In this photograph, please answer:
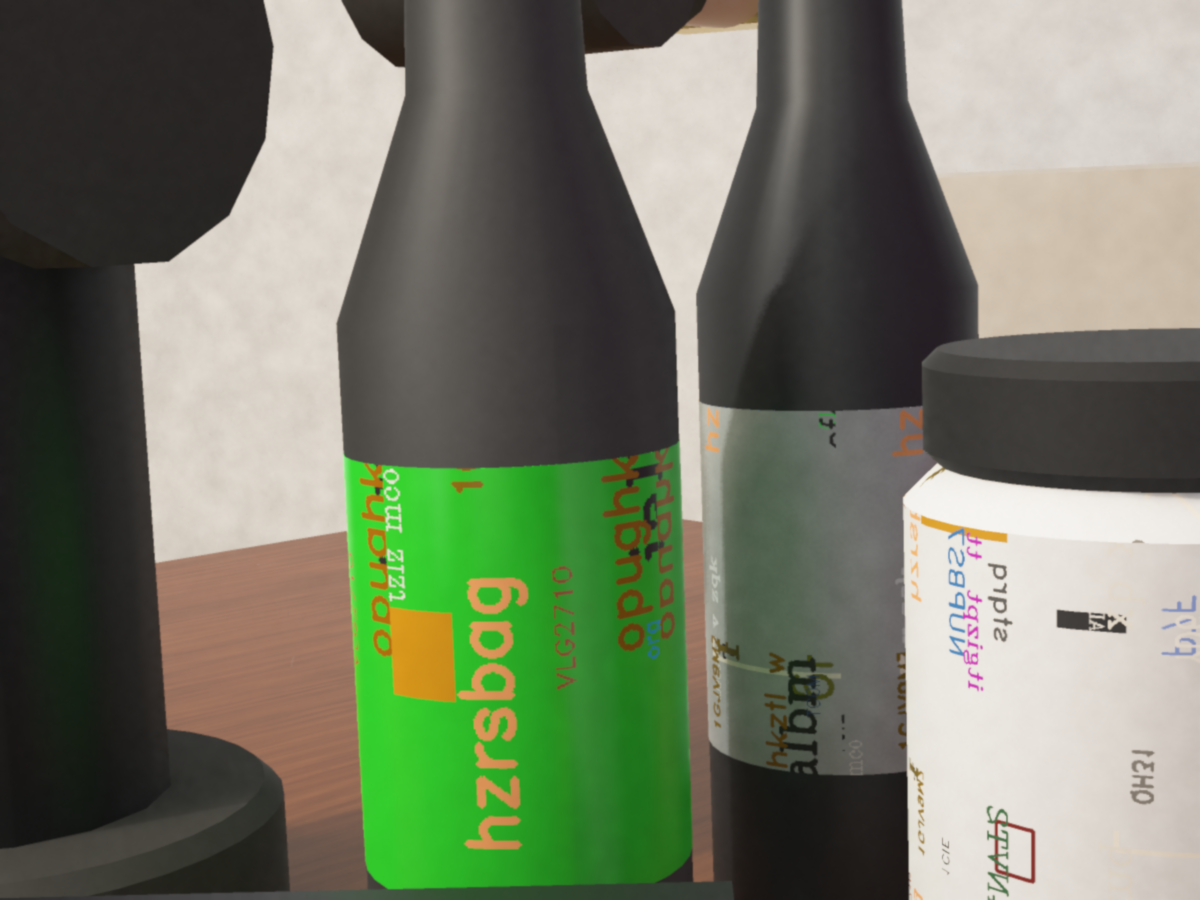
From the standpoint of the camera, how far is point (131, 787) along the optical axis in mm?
371

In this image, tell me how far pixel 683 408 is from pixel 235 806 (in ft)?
7.121

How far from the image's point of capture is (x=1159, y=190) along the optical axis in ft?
6.325

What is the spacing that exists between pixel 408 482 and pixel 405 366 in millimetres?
19

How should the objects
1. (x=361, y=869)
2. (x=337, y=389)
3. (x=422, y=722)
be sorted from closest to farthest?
(x=422, y=722), (x=361, y=869), (x=337, y=389)

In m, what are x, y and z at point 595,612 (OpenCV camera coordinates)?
(-0.001, 0.027, 0.296)

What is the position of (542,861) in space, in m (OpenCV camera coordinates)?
(-0.010, 0.069, 0.298)

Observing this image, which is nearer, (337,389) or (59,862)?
(59,862)

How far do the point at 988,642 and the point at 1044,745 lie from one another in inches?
0.54

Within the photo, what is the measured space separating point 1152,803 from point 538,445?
12.0 centimetres

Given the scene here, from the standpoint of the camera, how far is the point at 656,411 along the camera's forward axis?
0.303 meters

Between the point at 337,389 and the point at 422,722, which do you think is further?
the point at 337,389

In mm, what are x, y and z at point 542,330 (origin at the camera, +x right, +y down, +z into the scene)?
(-9, -19, 287)

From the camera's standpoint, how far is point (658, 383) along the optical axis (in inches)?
11.92

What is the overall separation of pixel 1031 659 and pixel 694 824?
0.259 metres

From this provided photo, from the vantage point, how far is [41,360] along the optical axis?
13.72 inches

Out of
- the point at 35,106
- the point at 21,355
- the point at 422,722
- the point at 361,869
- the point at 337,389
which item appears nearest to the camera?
the point at 422,722

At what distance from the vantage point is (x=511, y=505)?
0.951 ft

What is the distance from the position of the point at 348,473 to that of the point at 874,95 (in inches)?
5.36

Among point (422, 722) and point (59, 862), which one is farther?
point (59, 862)

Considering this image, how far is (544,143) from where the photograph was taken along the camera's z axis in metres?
0.295

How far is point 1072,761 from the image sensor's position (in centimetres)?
20.7

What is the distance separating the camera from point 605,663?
297mm
